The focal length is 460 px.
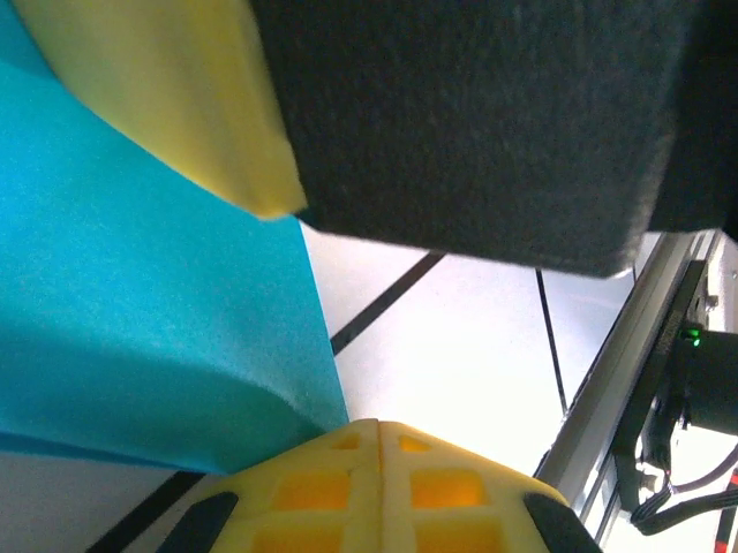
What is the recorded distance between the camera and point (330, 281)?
89 millimetres

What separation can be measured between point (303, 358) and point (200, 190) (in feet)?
0.113

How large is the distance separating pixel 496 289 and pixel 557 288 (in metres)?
0.046

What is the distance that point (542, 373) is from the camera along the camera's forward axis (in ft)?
0.535

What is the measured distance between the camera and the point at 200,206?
6.8 cm

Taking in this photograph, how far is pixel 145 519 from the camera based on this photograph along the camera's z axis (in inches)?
2.63

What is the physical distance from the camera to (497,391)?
0.140m

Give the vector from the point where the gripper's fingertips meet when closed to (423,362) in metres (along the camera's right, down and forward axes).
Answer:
(0.013, -0.014, 0.019)

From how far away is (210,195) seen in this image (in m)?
0.069

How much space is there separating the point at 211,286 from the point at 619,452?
0.239 metres

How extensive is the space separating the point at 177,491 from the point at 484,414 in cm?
9.2

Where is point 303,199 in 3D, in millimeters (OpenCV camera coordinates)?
(-6, -7, 41)

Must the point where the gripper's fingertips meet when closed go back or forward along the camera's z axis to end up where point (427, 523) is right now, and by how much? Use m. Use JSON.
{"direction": "back", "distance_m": 0.036}

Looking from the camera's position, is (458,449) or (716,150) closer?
(716,150)

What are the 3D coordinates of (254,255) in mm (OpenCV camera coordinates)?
(-19, -4, 75)

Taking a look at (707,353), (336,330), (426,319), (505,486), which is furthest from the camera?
(707,353)

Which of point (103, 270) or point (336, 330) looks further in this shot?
point (336, 330)

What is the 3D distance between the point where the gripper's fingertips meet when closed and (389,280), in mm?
35

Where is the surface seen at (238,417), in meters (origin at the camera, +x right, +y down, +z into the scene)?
(-0.021, 0.023, 0.075)

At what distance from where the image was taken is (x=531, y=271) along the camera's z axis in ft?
0.496

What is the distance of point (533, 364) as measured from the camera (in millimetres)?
157

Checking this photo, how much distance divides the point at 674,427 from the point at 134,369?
0.971 ft

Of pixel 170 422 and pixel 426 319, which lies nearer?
pixel 170 422

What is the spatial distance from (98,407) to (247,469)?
2.4 centimetres

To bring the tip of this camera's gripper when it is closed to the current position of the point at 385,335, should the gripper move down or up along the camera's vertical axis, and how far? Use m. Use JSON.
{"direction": "up", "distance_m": 0.022}

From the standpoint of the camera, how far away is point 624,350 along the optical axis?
0.762 ft

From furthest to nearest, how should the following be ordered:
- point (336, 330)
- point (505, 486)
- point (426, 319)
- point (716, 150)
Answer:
point (426, 319) > point (336, 330) > point (505, 486) > point (716, 150)
